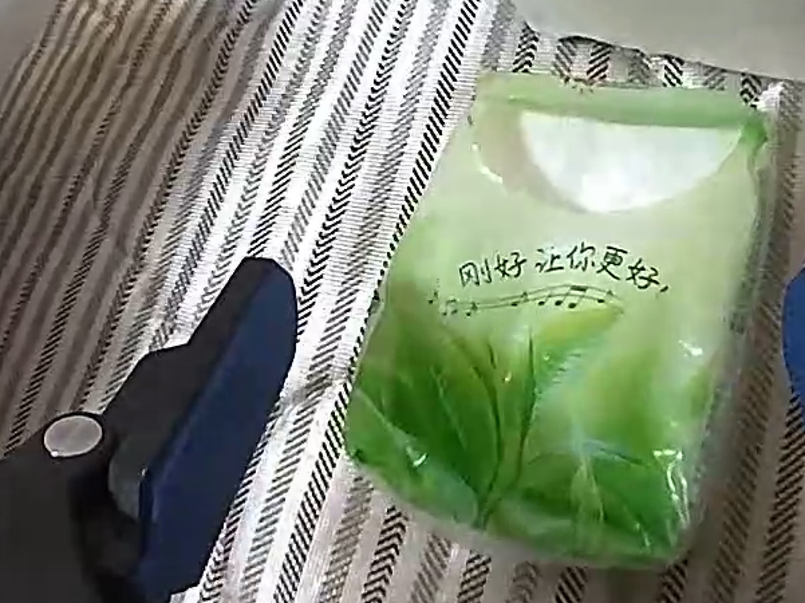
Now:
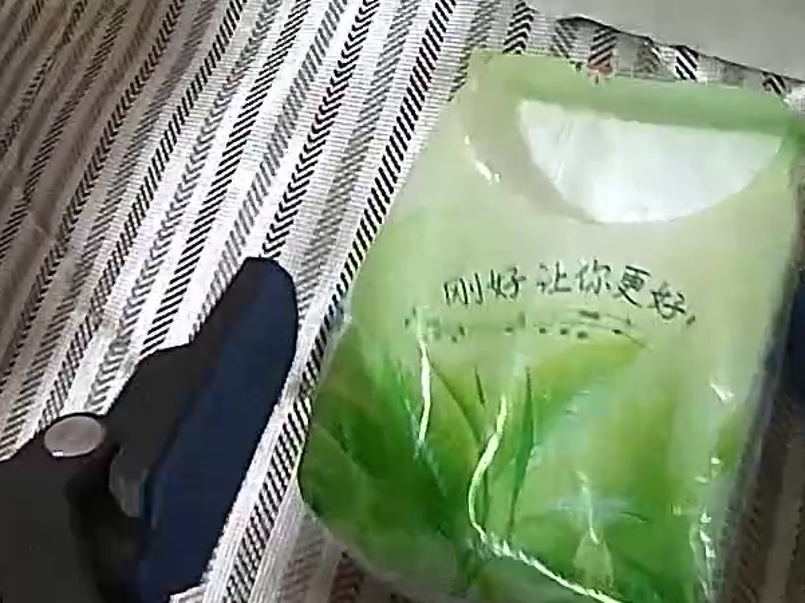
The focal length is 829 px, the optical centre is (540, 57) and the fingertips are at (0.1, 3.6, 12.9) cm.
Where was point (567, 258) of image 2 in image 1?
[559, 242]
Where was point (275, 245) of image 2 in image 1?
[324, 250]
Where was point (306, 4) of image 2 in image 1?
[341, 39]
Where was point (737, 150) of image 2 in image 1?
[703, 144]
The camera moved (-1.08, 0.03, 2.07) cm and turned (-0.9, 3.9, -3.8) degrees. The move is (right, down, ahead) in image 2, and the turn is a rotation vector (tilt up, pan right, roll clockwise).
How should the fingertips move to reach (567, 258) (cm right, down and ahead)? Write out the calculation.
In image 1: (559, 242)
Lens distortion: small
With the camera's turn undone = (559, 242) rotated by (0.9, -3.9, 3.8) degrees = (491, 228)
Shift in x = 491 − 567 = -76 px
Pixels from centre = 491 − 540 = -49 px
Depth = (focal length × move right − pixels from centre × move ahead) / shift = (829 × (-1.08) − (-49) × 2.07) / (-76) = (-895.32 − (-101.43)) / (-76) = -793.89 / (-76) = 10.4 cm
Right of the camera = (x − centre x) × depth / focal length = (567 − 540) × 10.4 / 829 = 0.3 cm
Down from the camera = (y − centre y) × depth / focal length = (258 − 57) × 10.4 / 829 = 2.5 cm
From the fingertips = (right, down, depth) − fingertips = (0.3, 2.5, 10.4) − (0.1, 3.6, 12.9) = (0.2, -1.1, -2.5) cm
Between the fingers? maybe
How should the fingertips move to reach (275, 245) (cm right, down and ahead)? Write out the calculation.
In image 1: (324, 250)
Lens distortion: too large to triangulate
Depth ≈ 13.7 cm
Right of the camera ≈ -4.6 cm
Down from the camera ≈ 3.3 cm
From the fingertips = (right, down, depth) − fingertips = (-4.6, 3.3, 13.7) − (0.1, 3.6, 12.9) = (-4.7, -0.3, 0.8) cm
Between the fingers? maybe
